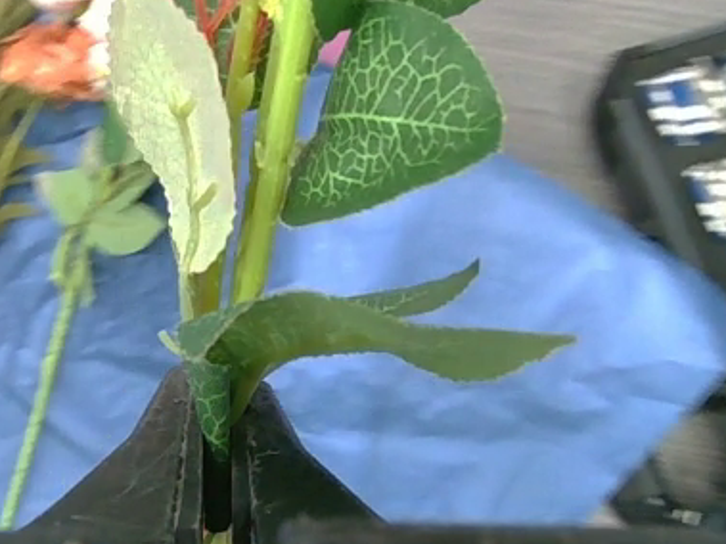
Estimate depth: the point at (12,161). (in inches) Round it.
Approx. 18 inches

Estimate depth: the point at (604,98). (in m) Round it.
Approx. 0.44 meters

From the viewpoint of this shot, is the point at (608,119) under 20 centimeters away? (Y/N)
N

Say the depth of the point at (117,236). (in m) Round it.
Approx. 0.45 meters

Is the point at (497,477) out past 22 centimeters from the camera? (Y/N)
Y

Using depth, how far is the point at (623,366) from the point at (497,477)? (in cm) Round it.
Approx. 8 centimeters

